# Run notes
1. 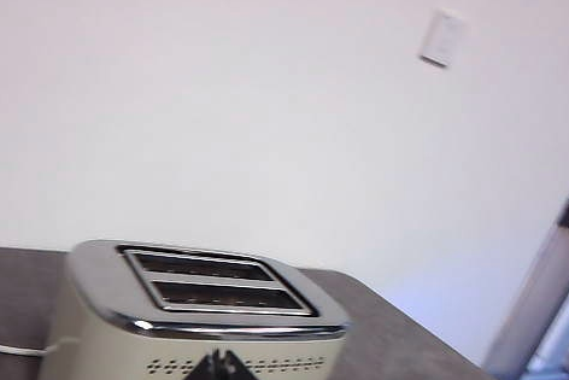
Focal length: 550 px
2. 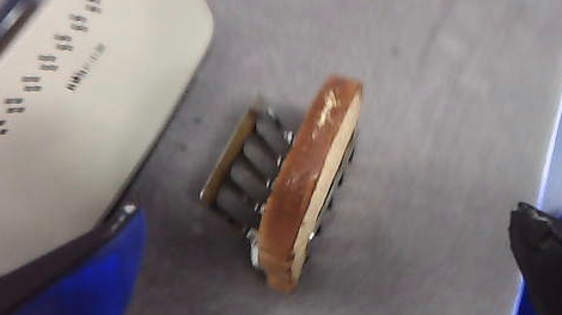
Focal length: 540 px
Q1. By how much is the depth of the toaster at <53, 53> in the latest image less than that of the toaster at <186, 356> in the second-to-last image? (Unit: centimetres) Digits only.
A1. 11.8

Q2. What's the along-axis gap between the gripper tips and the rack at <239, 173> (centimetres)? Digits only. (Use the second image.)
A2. 21.0

